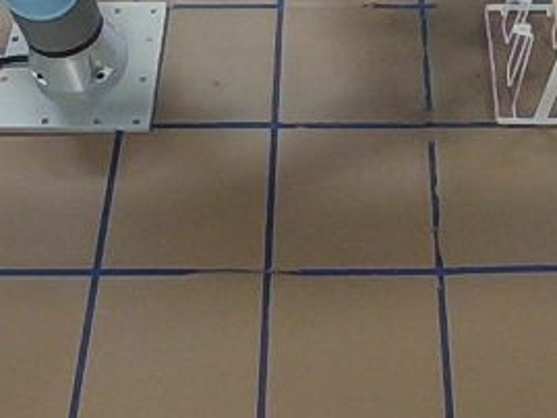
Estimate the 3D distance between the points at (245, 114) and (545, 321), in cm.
53.9
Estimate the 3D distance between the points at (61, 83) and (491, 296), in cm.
71.7
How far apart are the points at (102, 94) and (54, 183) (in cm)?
15.8
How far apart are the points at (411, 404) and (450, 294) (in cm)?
15.8
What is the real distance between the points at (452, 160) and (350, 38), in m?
0.279
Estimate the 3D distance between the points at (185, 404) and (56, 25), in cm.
54.6
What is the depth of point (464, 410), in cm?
96.9
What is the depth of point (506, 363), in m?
0.998
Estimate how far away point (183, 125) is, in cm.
118.3
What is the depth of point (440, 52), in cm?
125.3
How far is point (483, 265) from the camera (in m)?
1.062
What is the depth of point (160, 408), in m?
0.976
